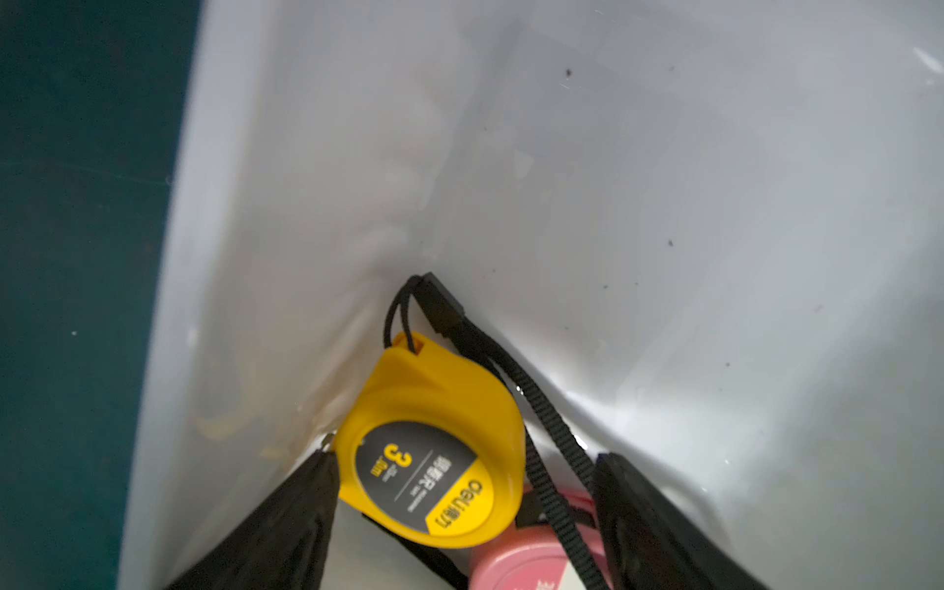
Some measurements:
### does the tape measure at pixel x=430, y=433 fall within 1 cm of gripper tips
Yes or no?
no

